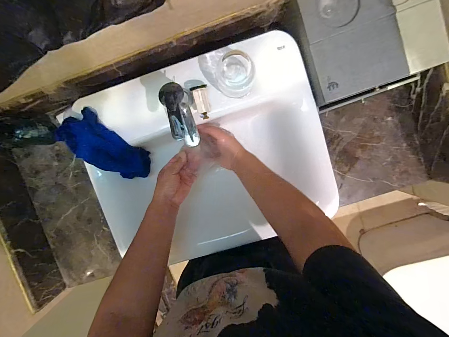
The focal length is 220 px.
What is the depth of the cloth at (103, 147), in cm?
53.1
